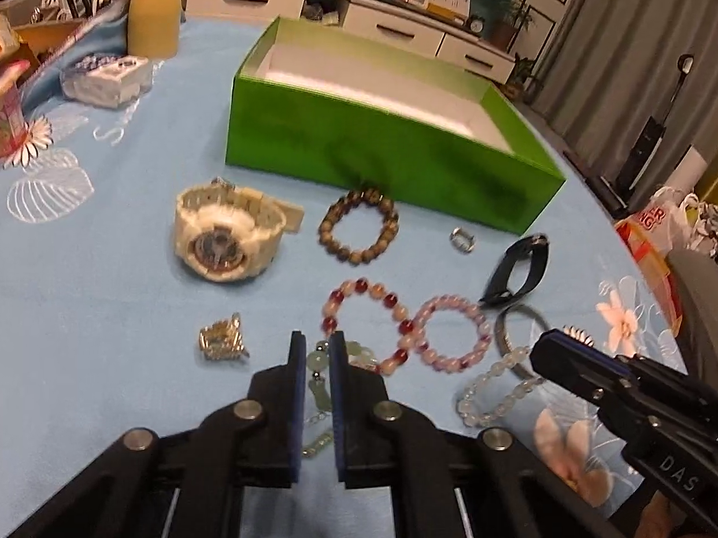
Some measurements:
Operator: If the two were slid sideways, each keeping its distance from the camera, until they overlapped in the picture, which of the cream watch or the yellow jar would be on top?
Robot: the cream watch
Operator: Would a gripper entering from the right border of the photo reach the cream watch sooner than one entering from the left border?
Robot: no
